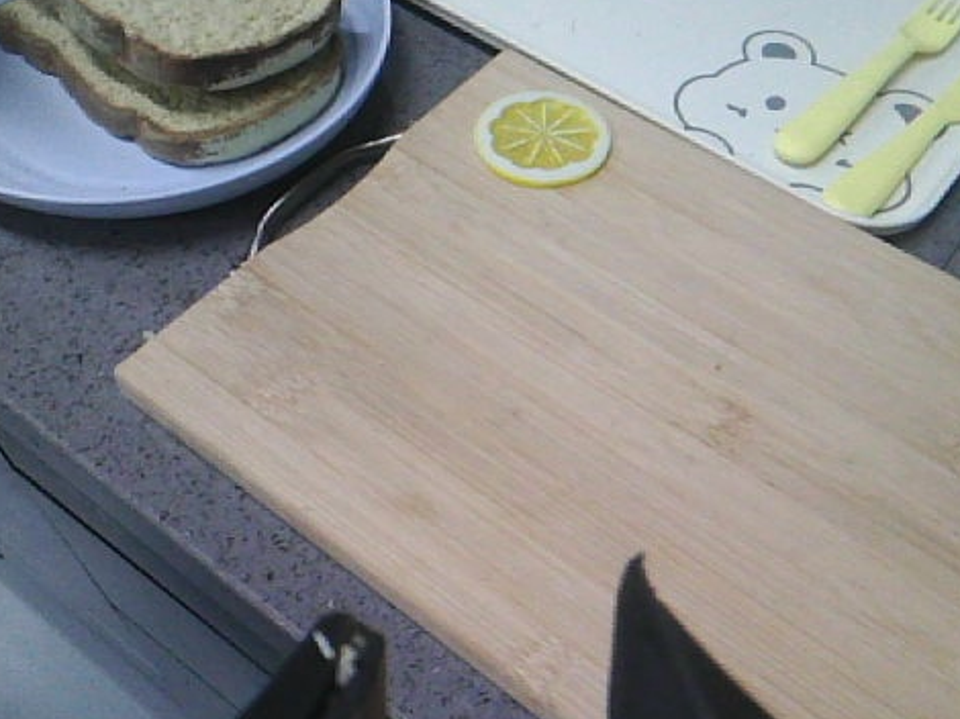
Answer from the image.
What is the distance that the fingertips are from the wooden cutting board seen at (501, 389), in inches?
approx. 9.8 inches

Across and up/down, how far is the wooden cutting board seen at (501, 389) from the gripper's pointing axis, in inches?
right 0.2 inches; down 2.0 inches

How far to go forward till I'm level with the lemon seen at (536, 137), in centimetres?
approx. 34.7 centimetres

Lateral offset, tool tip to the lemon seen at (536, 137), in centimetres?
right 2.1 centimetres

